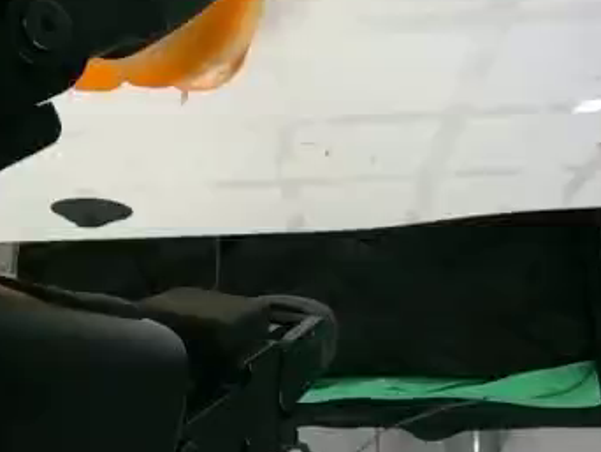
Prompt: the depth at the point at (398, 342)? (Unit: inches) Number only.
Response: 32.9

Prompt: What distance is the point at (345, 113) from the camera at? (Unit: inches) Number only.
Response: 13.6

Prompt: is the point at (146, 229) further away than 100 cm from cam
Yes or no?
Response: no

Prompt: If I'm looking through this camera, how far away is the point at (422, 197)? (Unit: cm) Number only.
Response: 46.9

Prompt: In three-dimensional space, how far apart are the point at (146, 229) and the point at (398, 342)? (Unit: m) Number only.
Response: 0.401

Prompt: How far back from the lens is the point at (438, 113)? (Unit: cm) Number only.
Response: 34.9

